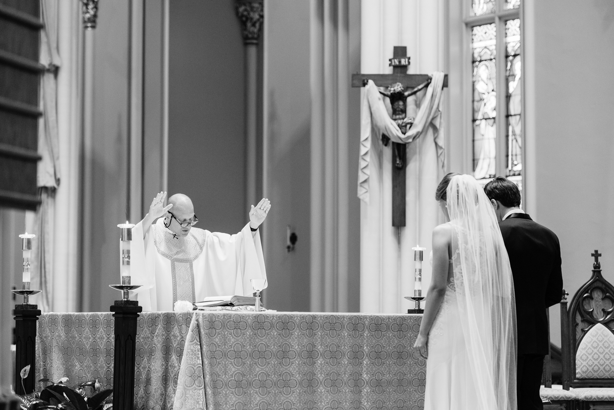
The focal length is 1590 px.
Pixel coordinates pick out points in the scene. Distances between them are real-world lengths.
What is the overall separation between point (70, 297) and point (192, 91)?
4155 millimetres

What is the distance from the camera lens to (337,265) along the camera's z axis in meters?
16.2

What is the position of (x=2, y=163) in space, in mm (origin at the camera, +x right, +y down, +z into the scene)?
(-612, -83, 3195)

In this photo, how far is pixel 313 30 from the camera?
16.7 meters

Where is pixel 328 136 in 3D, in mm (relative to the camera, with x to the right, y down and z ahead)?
(224, -706, 16453)

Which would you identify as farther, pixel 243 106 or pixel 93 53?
pixel 243 106

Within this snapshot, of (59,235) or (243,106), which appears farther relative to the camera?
(243,106)

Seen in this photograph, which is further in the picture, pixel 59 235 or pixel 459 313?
pixel 59 235

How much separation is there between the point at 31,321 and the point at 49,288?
639 centimetres

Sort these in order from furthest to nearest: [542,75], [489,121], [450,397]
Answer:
1. [489,121]
2. [542,75]
3. [450,397]

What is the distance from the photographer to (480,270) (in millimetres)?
7621

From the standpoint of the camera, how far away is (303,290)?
16859mm

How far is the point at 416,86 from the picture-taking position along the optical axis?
47.9 ft

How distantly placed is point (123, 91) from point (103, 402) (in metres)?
8.44

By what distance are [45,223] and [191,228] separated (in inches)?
180

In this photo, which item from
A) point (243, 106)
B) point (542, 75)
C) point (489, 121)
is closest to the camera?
point (542, 75)

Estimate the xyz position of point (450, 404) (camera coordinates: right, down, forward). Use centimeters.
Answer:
(69, 96, 763)

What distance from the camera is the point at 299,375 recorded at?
8.79 meters

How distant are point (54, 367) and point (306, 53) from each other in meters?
8.18

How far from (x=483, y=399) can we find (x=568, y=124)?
690 cm

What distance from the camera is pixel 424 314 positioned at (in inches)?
303

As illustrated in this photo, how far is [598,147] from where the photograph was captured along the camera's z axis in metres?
13.9

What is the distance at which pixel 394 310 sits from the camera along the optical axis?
14758mm
